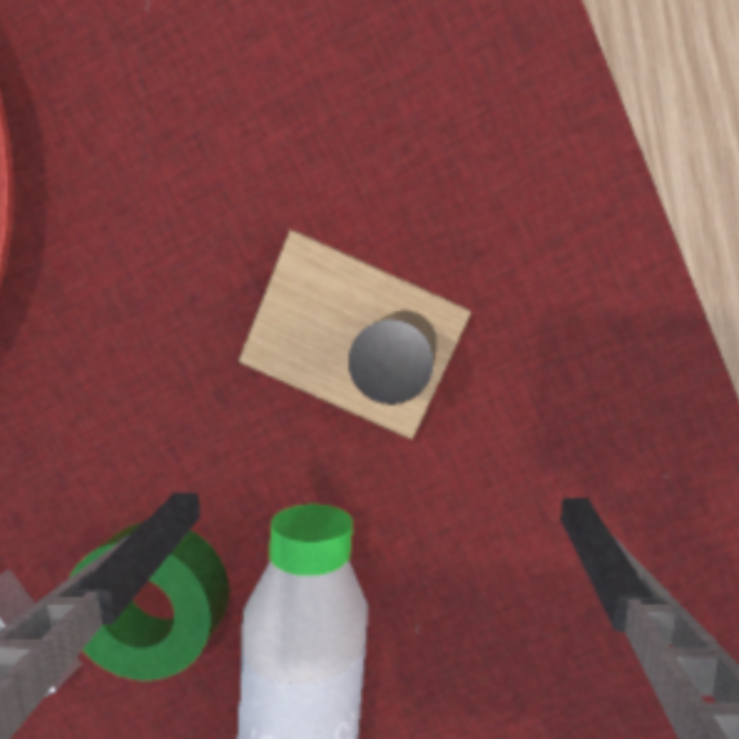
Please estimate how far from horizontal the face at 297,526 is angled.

roughly 89°

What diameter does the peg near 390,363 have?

roughly 0.024 m

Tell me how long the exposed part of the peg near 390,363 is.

roughly 0.048 m

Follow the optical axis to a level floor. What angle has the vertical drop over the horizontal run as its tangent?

roughly 77°

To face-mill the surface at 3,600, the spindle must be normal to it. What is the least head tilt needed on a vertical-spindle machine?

roughly 89°

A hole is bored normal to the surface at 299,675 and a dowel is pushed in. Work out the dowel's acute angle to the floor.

roughly 79°

